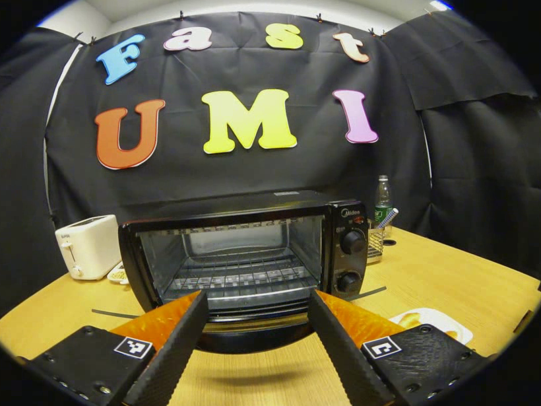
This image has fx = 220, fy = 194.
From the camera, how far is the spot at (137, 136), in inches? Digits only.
24.4

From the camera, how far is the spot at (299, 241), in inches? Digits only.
15.0

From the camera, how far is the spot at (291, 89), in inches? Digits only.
28.3

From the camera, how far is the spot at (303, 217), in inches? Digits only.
10.1

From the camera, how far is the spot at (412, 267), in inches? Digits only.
14.7

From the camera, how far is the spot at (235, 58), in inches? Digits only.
26.2

